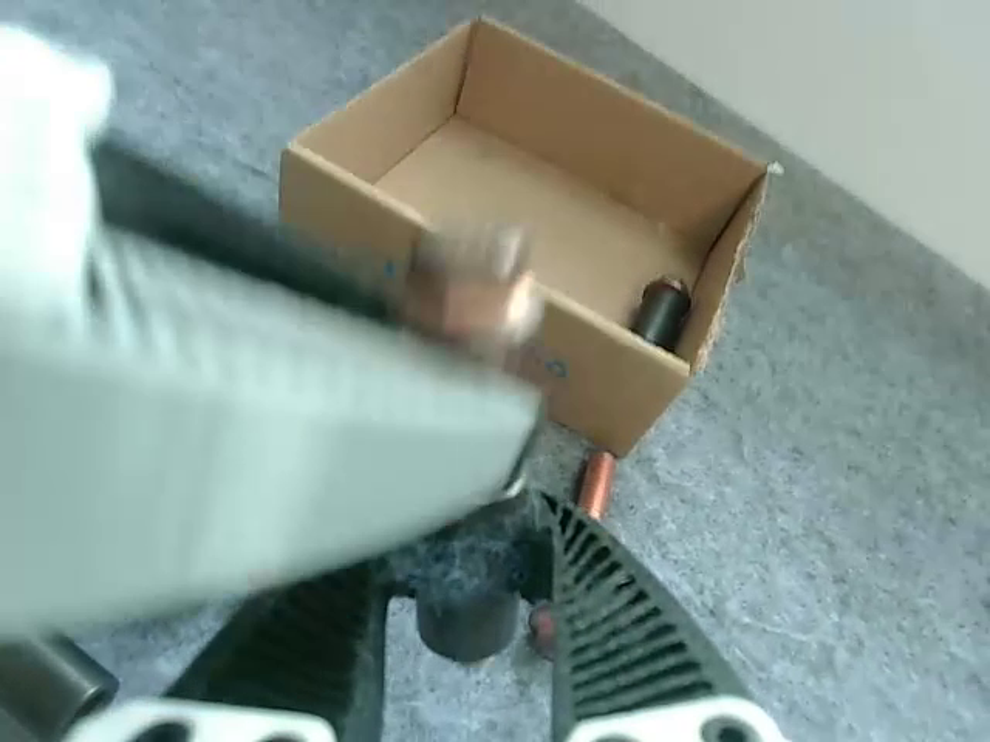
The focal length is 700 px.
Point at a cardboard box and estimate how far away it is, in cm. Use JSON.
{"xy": [492, 130], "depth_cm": 35.8}
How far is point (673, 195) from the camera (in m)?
0.34
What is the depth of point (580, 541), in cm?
10.8
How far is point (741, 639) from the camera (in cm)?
22.6
